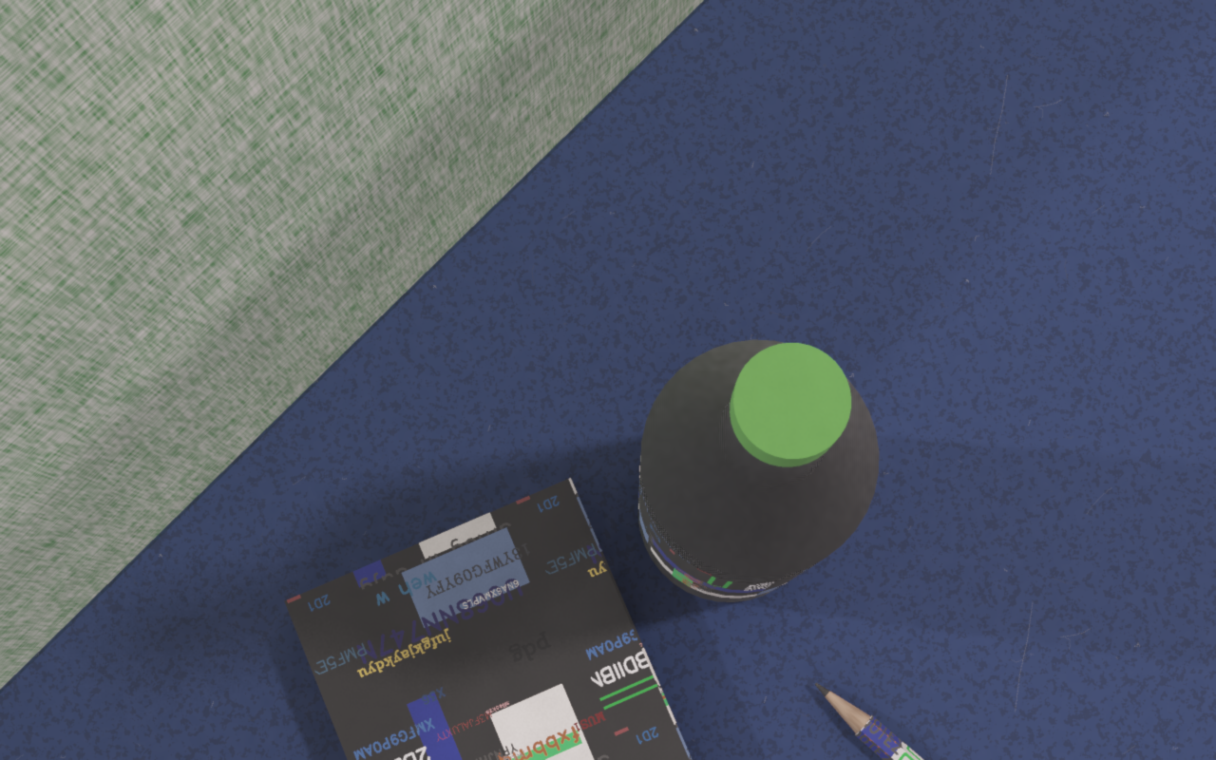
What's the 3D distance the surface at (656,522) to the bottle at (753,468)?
9.9 centimetres
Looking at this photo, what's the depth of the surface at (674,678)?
73.7 centimetres
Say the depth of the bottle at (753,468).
48.7 centimetres
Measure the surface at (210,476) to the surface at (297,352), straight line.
13.7 centimetres
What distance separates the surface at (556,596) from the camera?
72.1 centimetres
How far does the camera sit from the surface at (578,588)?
72.2 centimetres
